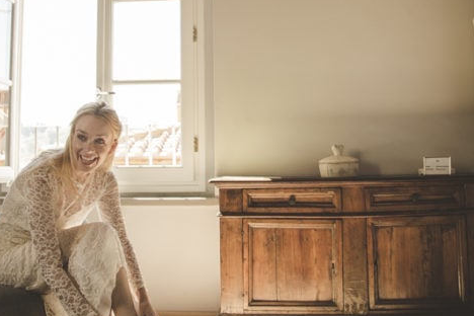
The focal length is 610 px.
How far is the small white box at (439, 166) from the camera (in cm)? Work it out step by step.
Edge pixels: (419, 171), (455, 170)
Real size ≈ 18.3 cm
Size in pixels = √((455 - 419)² + (171 - 170)²) = 36 px
Distance from the camera = focal length × real size / size in pixels = 610 × 18.3 / 36 = 310.1 cm
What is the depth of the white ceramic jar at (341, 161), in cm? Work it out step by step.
Edge pixels: (318, 163), (359, 163)
Real size ≈ 21.2 cm
Size in pixels = 359 - 318 = 41 px
Distance from the camera = focal length × real size / size in pixels = 610 × 21.2 / 41 = 315.4 cm
